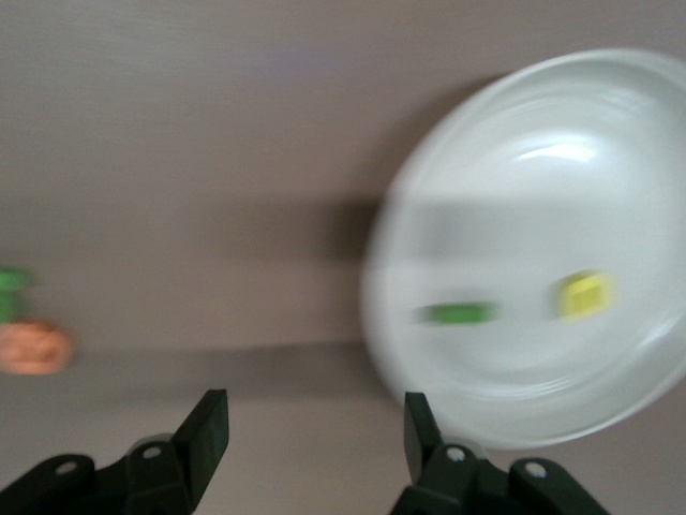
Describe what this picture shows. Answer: A blurry view past two black gripper fingers shows a white plate with a small green piece and a small yellow piece on it, and an orange object and a green object at the left edge of a plain surface.
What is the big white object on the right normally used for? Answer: Holding or serving food
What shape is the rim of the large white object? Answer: Its rim is round.
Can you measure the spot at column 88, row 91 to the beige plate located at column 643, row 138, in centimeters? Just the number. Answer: 25.8
